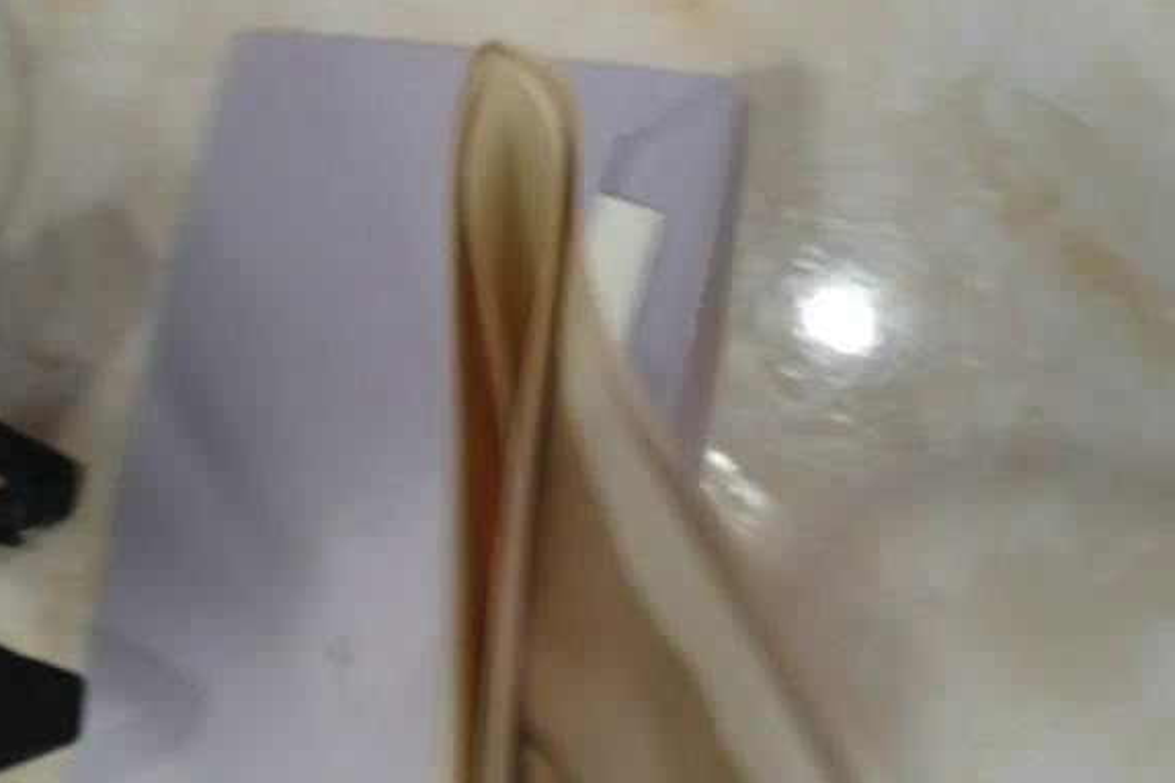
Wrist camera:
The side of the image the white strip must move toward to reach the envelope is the left.
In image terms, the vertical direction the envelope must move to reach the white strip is up.
